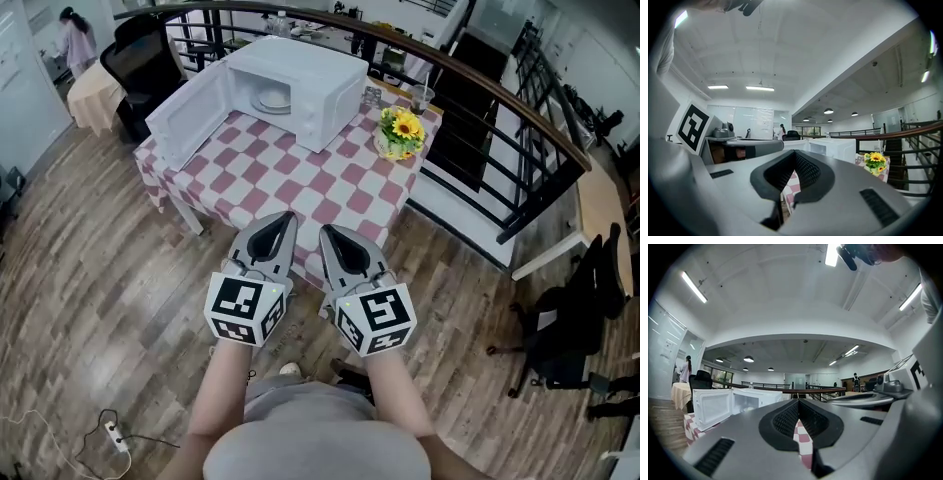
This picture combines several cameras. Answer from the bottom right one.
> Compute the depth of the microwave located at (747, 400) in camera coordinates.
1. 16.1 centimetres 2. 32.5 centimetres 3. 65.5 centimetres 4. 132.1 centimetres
3
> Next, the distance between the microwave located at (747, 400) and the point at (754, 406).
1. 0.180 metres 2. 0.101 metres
2
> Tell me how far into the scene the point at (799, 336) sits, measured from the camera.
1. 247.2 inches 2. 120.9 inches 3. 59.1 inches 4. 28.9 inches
3
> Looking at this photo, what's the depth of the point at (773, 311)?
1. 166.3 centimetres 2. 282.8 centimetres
1
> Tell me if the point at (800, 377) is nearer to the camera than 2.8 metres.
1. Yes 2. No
2
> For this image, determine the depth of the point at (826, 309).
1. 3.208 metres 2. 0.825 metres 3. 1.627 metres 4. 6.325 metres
3
